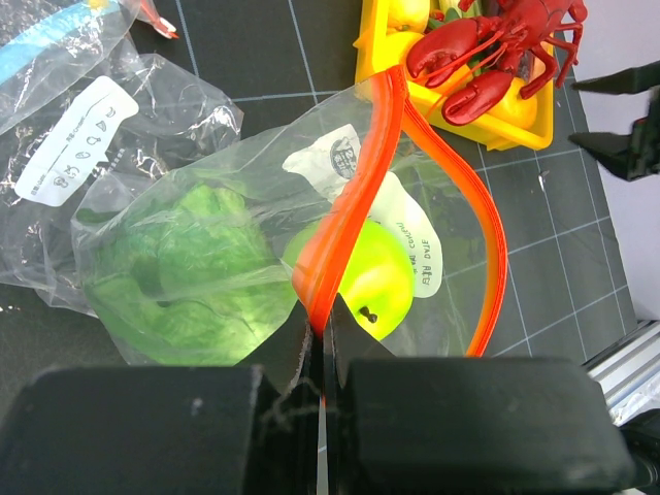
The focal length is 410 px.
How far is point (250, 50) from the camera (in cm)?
37.1
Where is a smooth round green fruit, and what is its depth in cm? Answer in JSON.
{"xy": [376, 288], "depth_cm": 21.7}
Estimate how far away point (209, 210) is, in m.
0.219
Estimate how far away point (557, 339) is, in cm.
52.6
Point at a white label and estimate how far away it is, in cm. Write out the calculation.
Pixel: (78, 139)
Opposite edges: (37, 201), (121, 89)
Size in the image = sqrt((121 - 37)^2 + (201 - 89)^2) = 140 px
Actual size: about 9.9 cm
Distance from the camera = focal length * actual size / size in the image = 410 * 9.9 / 140 = 29.0 cm
